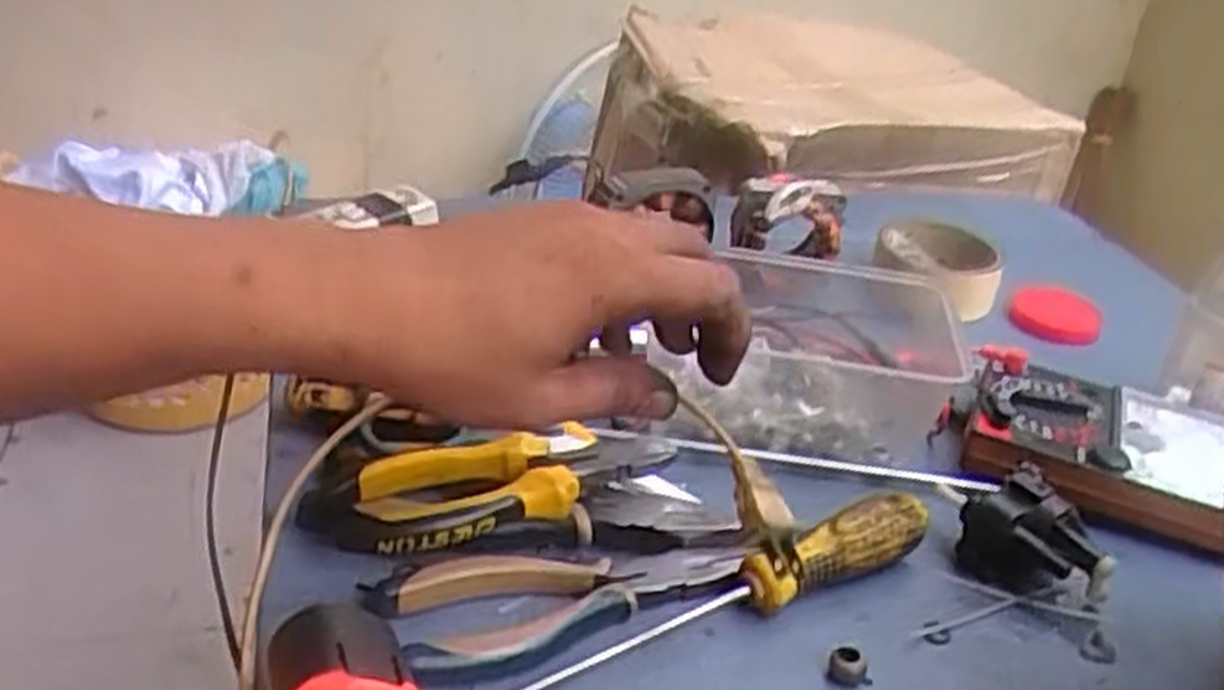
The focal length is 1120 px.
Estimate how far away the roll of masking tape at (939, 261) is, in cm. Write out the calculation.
Edge pixels: (881, 226), (995, 300)
True span parallel to the image plane ≈ 9.2 cm
Span in pixels = √((995 − 881)² + (300 − 226)²) = 136 px
Depth = focal length × true span ÷ span in pixels = 1120 × 9.2 ÷ 136 = 75.8 cm
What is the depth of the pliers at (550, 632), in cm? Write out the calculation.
Edge pixels: (373, 610), (744, 550)
True span parallel to the image plane ≈ 15.7 cm
Span in pixels = √((744 − 373)² + (610 − 550)²) = 376 px
Depth = focal length × true span ÷ span in pixels = 1120 × 15.7 ÷ 376 = 46.8 cm
